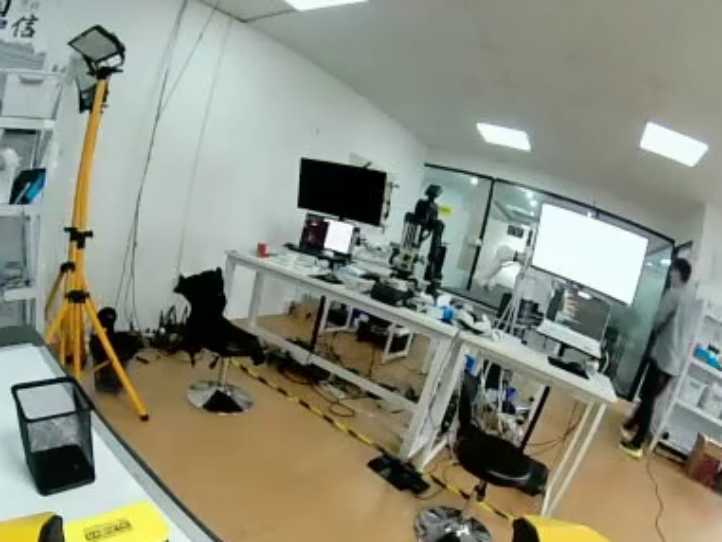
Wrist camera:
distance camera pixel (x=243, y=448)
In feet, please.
5.5
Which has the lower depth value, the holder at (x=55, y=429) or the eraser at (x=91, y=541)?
eraser
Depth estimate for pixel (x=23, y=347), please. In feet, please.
1.7
